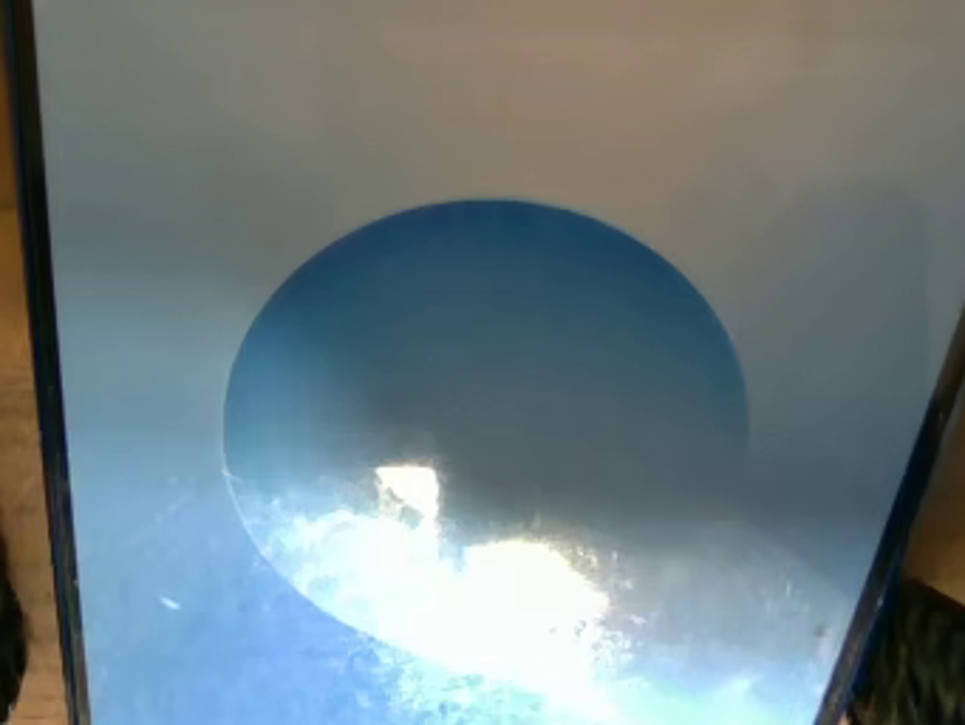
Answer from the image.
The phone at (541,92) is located 57 millimeters from the end effector's fingertips.
